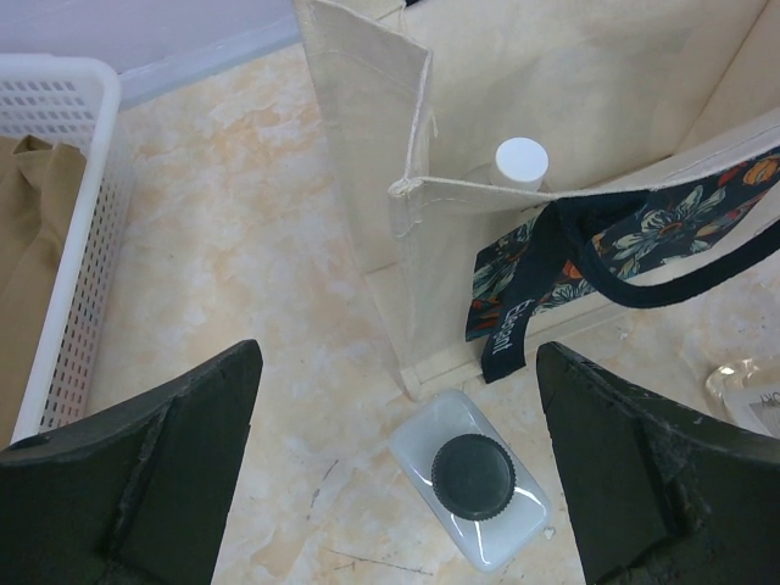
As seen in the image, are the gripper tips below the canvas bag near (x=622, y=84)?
Yes.
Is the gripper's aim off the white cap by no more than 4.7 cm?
No.
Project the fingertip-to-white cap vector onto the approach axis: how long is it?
About 14.6 cm.
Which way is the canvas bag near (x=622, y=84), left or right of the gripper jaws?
Right.
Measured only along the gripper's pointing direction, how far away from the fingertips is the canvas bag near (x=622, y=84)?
About 29.0 cm.
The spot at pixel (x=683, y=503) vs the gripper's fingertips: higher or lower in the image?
Lower.
